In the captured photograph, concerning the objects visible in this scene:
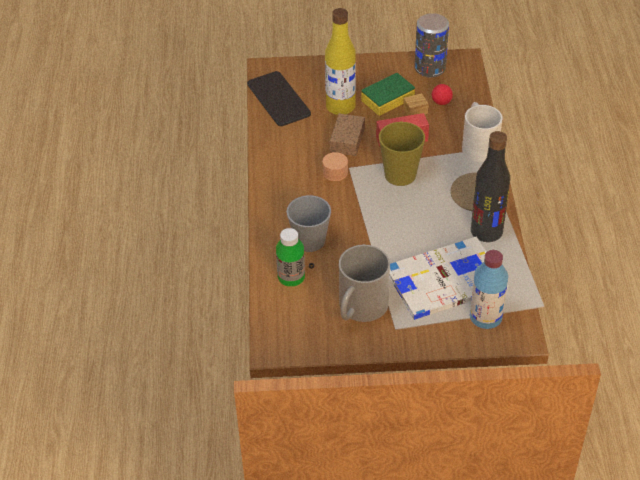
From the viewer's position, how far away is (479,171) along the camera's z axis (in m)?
2.097

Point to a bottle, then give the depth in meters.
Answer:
[491, 192], 2.093 meters

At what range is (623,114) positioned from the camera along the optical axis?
3.526m

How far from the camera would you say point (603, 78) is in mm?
3640

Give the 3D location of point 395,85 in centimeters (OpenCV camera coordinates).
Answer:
(15.4, -31.6, 245.0)

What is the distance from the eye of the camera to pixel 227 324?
118.54 inches

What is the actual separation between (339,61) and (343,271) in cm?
48.6

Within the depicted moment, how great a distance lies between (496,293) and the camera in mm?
1982

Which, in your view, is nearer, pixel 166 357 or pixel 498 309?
pixel 498 309

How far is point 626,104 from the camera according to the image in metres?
3.557

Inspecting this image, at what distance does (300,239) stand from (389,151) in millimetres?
239

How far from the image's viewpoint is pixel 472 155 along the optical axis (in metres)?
2.325

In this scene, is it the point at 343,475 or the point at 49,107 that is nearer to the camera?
the point at 343,475

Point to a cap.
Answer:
[335, 166]

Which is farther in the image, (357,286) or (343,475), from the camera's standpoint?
(357,286)

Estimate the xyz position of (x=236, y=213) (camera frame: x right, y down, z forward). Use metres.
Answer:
(-0.228, -0.072, 3.276)

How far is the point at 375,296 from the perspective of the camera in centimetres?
202.1

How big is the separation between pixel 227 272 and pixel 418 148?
1.039 m

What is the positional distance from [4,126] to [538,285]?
63.96 inches
